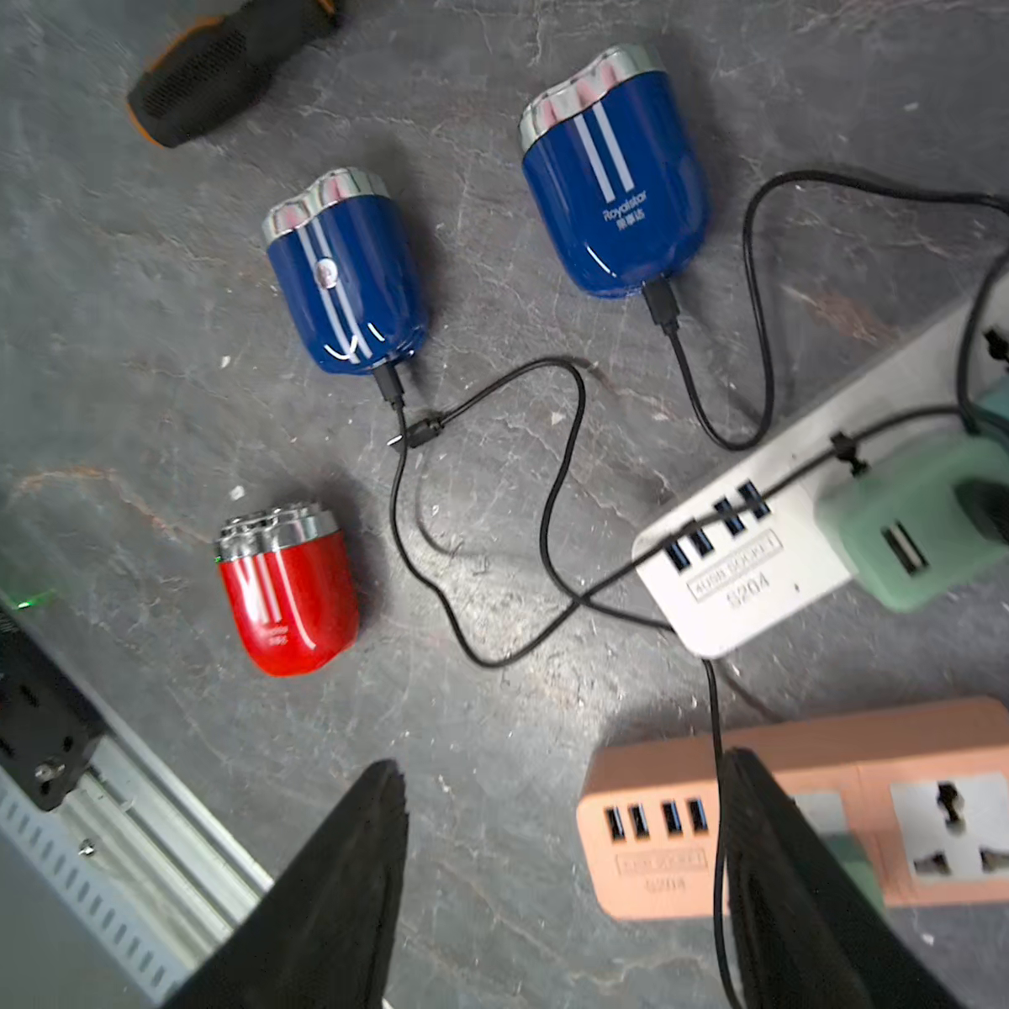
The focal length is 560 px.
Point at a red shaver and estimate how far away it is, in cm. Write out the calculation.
Location: (287, 594)
Edges: (269, 511), (313, 671)
Size in pixels = √((313 − 269)² + (671 − 511)²) = 166 px
Real size ≈ 6.8 cm
Depth = focal length × real size / size in pixels = 560 × 6.8 / 166 = 22.9 cm
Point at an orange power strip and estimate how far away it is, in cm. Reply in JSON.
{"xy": [837, 804], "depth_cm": 19.3}
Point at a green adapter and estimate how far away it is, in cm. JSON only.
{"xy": [916, 524], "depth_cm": 13.5}
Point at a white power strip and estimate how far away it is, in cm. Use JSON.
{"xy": [741, 568], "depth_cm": 19.2}
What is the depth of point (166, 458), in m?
0.290
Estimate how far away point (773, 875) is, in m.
0.075
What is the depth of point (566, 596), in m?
0.242
